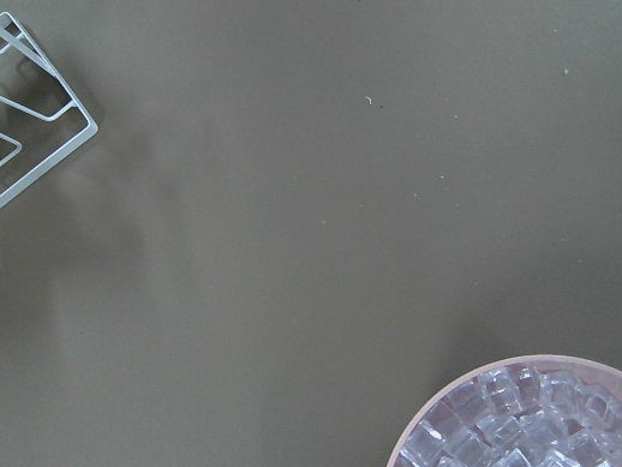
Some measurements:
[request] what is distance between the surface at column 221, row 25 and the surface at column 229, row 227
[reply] 170 mm
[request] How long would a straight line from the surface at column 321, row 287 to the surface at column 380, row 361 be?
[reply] 72 mm
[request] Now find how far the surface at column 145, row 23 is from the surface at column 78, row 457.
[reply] 358 mm
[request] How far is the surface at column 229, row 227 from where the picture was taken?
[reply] 447 mm
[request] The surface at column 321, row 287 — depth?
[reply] 435 mm
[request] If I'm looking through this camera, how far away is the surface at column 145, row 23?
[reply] 473 mm
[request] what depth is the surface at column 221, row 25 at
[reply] 468 mm
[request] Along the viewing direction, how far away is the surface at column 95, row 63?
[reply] 473 mm
